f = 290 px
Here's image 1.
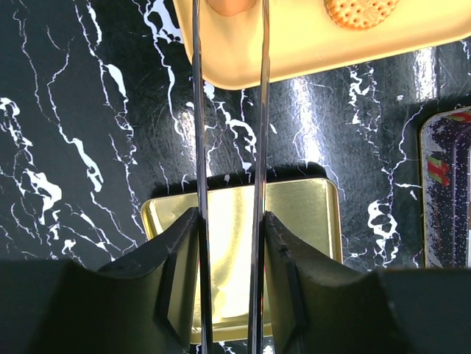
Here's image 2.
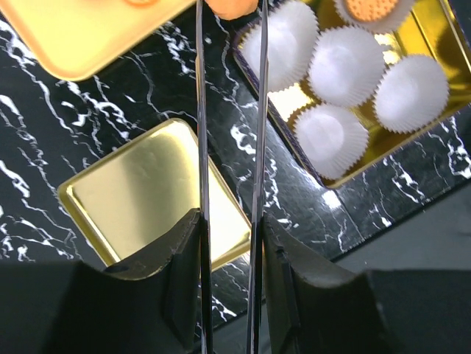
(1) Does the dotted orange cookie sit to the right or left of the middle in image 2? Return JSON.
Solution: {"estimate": "right"}
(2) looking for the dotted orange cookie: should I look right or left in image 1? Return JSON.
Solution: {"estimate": "right"}
